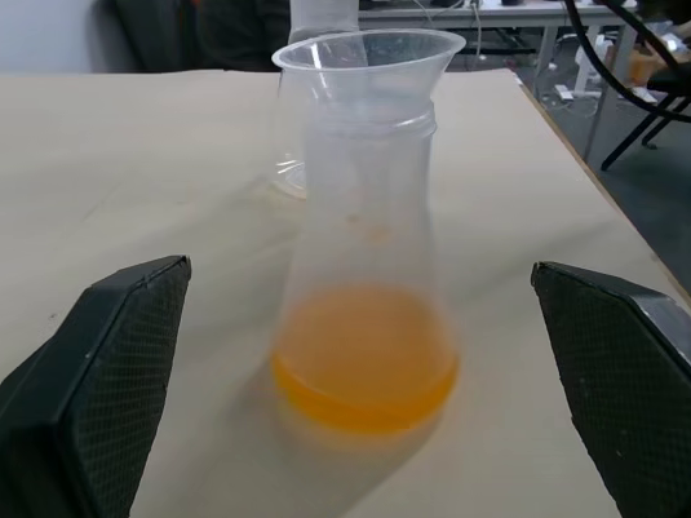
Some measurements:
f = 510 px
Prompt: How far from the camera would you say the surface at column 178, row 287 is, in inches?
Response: 3.7 in.

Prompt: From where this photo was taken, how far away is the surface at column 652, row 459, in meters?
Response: 0.069 m.

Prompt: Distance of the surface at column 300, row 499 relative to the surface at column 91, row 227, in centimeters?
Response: 24.9 cm.

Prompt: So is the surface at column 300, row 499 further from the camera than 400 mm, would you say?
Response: Nope.

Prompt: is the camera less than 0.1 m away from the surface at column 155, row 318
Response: Yep.

